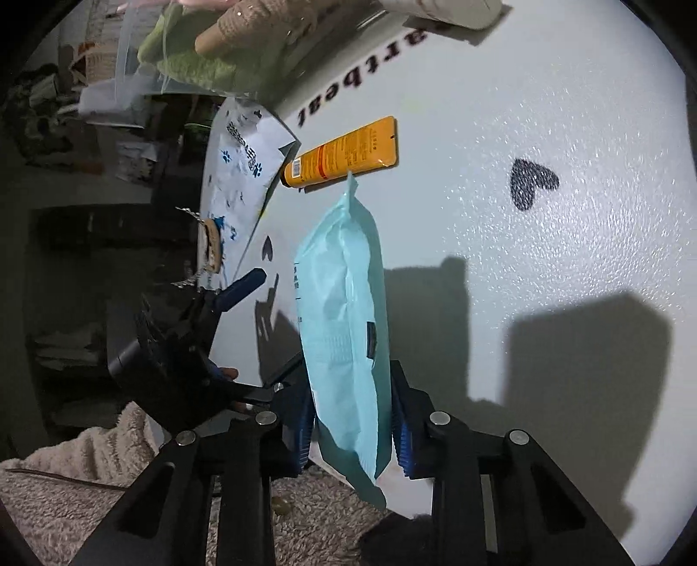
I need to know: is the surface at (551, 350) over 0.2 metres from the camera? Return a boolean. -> False
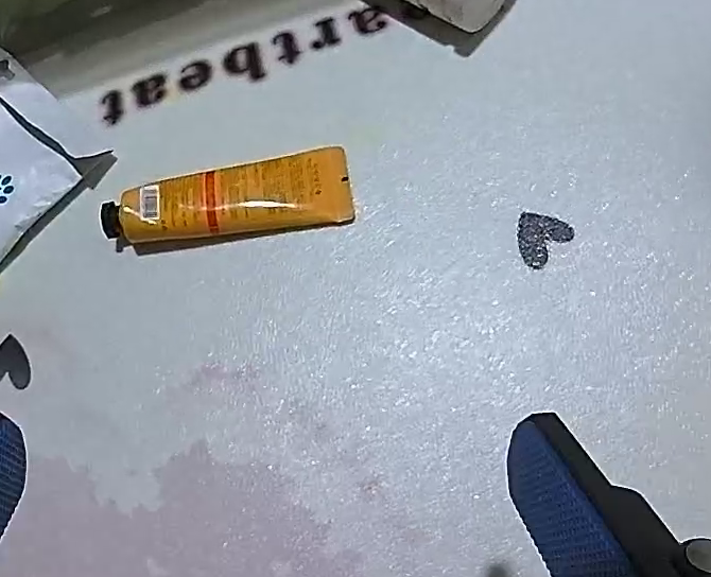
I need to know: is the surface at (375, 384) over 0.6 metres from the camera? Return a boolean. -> False
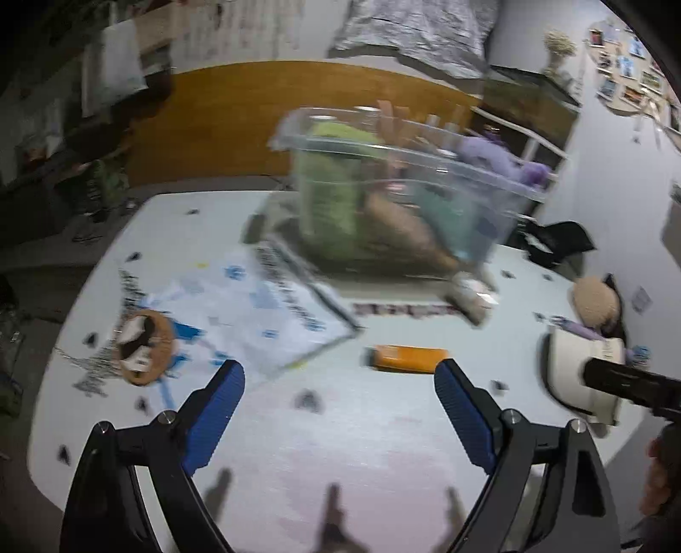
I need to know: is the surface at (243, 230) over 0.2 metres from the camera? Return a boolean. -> True
